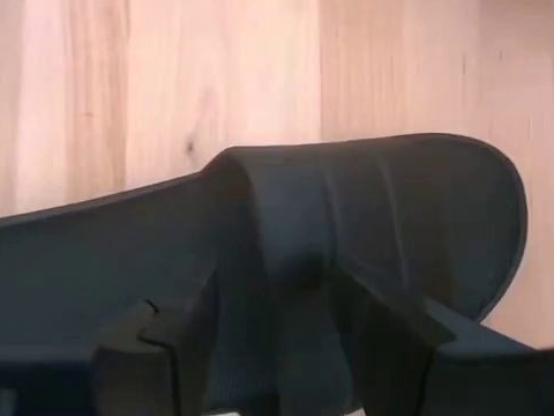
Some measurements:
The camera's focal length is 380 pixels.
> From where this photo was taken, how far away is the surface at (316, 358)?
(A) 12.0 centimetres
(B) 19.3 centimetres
A
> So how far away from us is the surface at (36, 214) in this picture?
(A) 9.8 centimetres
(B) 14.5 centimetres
B
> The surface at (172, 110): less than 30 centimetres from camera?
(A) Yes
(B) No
A
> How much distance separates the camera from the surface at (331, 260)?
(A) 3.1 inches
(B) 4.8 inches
B
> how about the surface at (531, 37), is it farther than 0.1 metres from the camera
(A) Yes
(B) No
A
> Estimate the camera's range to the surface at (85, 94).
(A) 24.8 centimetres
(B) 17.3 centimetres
B
